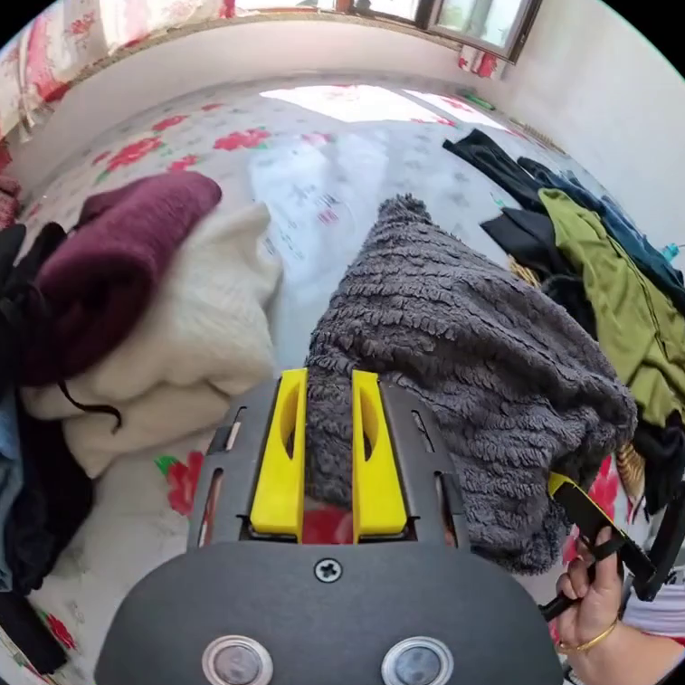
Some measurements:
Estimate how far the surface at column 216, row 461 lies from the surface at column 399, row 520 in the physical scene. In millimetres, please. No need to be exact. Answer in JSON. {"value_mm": 59}
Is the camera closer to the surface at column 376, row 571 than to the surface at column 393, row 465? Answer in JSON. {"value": true}
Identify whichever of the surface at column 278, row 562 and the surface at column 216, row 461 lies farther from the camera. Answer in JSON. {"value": "surface at column 216, row 461"}
